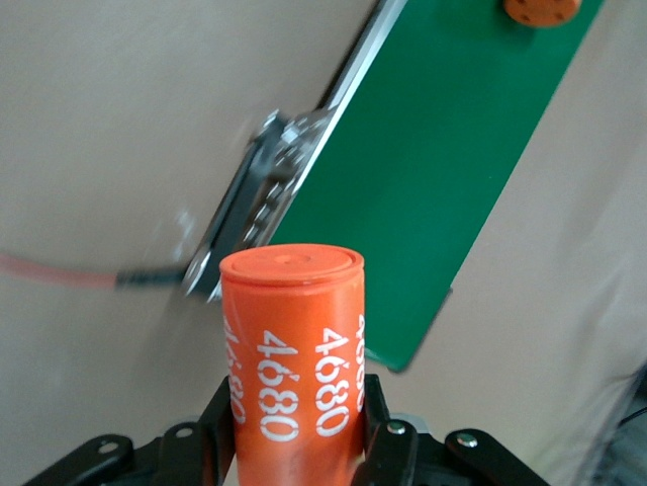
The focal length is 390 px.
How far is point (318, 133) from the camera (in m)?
0.24
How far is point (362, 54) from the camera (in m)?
0.25
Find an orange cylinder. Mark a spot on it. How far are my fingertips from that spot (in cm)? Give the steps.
Where the fingertips would meet: pixel (302, 395), depth ≈ 16.4 cm
Orange cylinder: pixel (293, 298), depth ≈ 10.4 cm
Forward = object depth - fingertip depth = 10.4 - 16.4 = -6.0 cm
Right of the fingertips ≈ 0.2 cm
Down from the fingertips ≈ -4.9 cm
Straight-line distance = √(forward² + right² + down²) = √((-6.0)² + 0.2² + (-4.9)²) = 7.7 cm
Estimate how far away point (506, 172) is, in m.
0.30
